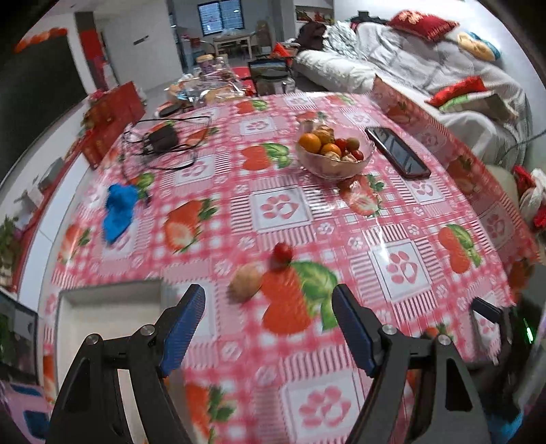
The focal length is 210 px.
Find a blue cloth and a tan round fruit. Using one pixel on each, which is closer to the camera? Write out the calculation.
Blue cloth: pixel (119, 210), depth: about 29.1 cm
Tan round fruit: pixel (246, 282), depth: about 19.9 cm
Depths: 19.9 < 29.1
Closer to the camera: tan round fruit
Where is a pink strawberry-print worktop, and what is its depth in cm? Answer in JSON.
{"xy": [283, 208], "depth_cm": 27.2}
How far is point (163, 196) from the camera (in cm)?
31.1
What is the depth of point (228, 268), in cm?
23.0
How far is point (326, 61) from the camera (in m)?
1.39
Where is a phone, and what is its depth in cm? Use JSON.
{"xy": [398, 152], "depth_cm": 31.9}
